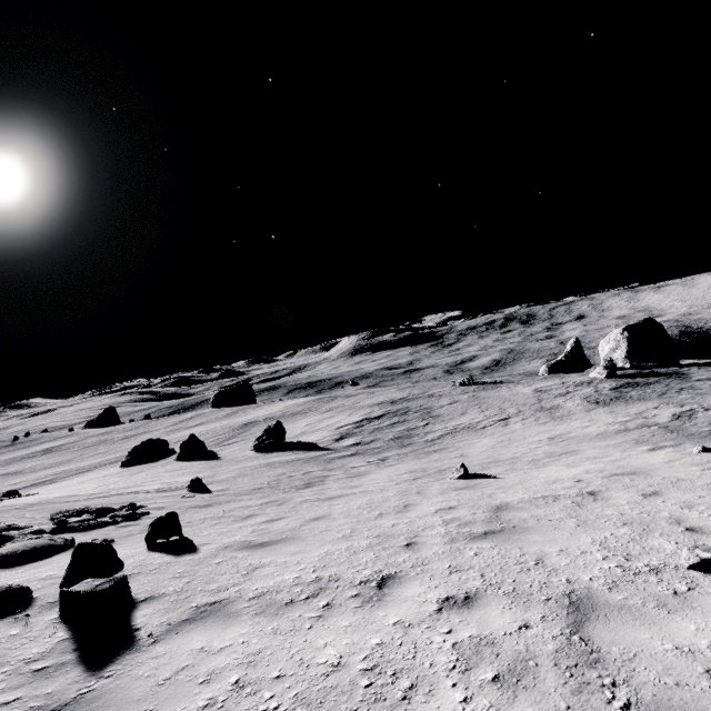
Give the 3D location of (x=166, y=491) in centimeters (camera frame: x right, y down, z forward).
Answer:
(-816, 586, 1532)

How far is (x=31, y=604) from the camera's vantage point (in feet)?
15.3

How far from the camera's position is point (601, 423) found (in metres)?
18.1

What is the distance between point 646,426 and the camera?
15992 mm

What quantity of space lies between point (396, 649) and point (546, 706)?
1229mm

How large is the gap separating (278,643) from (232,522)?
5.99 metres

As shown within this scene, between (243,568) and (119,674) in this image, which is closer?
(119,674)

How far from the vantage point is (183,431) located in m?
60.2

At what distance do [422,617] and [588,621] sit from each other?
1.51 m

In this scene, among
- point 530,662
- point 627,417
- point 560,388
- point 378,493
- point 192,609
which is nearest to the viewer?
point 530,662

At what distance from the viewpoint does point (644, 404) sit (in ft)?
68.7

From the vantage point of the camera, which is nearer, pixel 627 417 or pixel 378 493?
pixel 378 493

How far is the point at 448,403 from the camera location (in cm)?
3453

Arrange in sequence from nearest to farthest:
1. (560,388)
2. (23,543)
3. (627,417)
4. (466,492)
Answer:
1. (23,543)
2. (466,492)
3. (627,417)
4. (560,388)

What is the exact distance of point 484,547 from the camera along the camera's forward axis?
5.46m

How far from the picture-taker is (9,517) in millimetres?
11695

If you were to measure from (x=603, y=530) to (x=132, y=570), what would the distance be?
754cm

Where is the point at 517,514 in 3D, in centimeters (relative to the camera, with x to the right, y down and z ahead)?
(319, 314, 701)

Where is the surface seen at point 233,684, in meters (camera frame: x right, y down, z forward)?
(-0.99, 2.69, 2.90)

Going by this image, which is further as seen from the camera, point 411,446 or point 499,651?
point 411,446

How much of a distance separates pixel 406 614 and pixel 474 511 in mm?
4378

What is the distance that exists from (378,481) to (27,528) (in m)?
9.88

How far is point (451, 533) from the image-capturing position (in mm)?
6266
